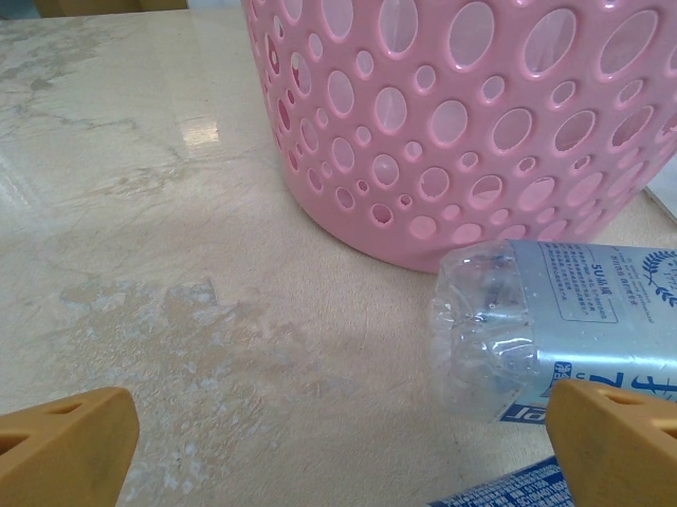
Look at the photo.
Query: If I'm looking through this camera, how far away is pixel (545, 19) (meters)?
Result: About 0.099 m from the camera.
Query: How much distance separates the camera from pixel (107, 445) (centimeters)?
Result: About 8.4 cm from the camera.
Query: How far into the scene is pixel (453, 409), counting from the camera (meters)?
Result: 0.153 m, roughly.
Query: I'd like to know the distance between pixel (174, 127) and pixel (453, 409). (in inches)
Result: Best guess: 9.7 in.
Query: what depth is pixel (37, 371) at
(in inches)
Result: About 6.7 in from the camera.
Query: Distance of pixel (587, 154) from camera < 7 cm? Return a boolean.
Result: False
